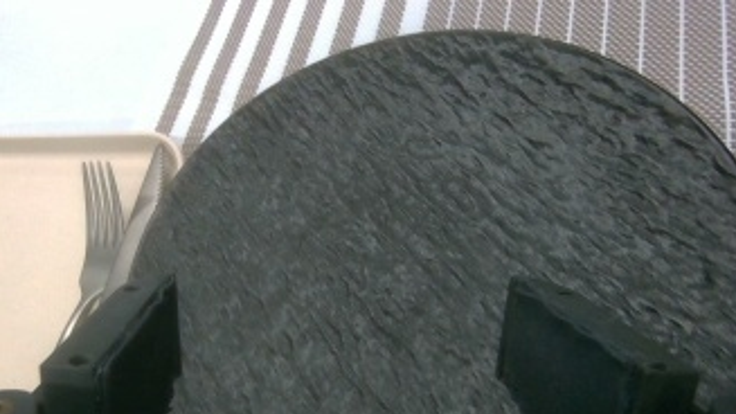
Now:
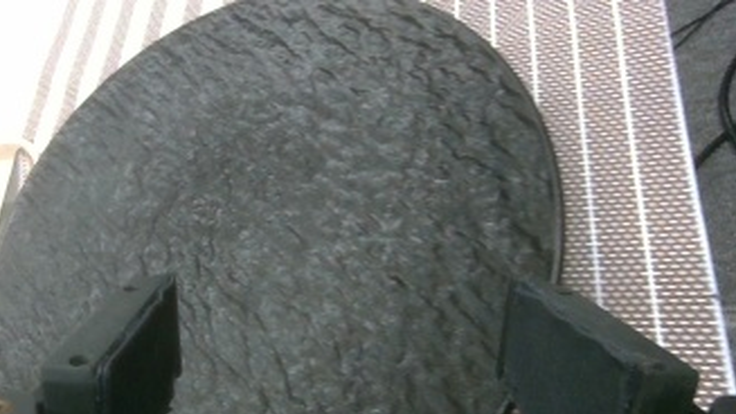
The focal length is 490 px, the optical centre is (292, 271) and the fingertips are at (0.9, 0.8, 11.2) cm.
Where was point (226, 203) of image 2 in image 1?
[381, 234]
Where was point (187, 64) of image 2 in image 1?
[350, 87]
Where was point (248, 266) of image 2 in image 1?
[403, 301]
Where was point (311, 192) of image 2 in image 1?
[477, 237]
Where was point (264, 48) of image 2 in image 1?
[435, 84]
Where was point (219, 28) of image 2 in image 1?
[389, 57]
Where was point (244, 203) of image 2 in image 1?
[401, 237]
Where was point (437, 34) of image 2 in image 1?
[638, 101]
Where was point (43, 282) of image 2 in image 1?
[183, 282]
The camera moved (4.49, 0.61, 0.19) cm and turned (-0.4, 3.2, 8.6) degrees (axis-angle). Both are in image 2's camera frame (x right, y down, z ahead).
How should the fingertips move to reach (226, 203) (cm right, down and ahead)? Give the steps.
Match in image 1: (381, 234)
Lens distortion: small
With the camera's turn undone = (381, 234) rotated by (0.4, -3.2, -8.6) degrees = (346, 220)
Parallax in x = 346 − 226 = 120 px
Pixels from centre = 346 − 292 = 54 px
Depth = (focal length × move right − pixels from centre × move ahead) / parallax = (490 × 4.49 − 54 × 0.19) / 120 = (2200.1 − 10.26) / 120 = 2189.84 / 120 = 18.2 cm
Right of the camera = (x − centre x) × depth / focal length = (226 − 292) × 18.2 / 490 = -2.5 cm
Down from the camera = (y − centre y) × depth / focal length = (203 − 271) × 18.2 / 490 = -2.5 cm
Offset = (right, down, depth) − fingertips = (-2.5, -2.5, 18.2) − (0.9, 0.8, 11.2) = (-3.4, -3.3, 7.0) cm
Between the fingers? no
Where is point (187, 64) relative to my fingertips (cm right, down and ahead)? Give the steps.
Match in image 1: (350, 87)
Lens distortion: small
With the camera's turn undone = (350, 87) rotated by (0.4, -3.2, -8.6) degrees = (294, 79)
Parallax in x = 294 − 187 = 107 px
Pixels from centre = 294 − 292 = 2 px
Depth = (focal length × move right − pixels from centre × move ahead) / parallax = (490 × 4.49 − 2 × 0.19) / 107 = (2200.1 − 0.38) / 107 = 2199.72 / 107 = 20.6 cm
Right of the camera = (x − centre x) × depth / focal length = (187 − 292) × 20.6 / 490 = -4.4 cm
Down from the camera = (y − centre y) × depth / focal length = (64 − 271) × 20.6 / 490 = -8.7 cm
Offset = (right, down, depth) − fingertips = (-4.4, -8.7, 20.6) − (0.9, 0.8, 11.2) = (-5.3, -9.5, 9.4) cm
Between the fingers? no
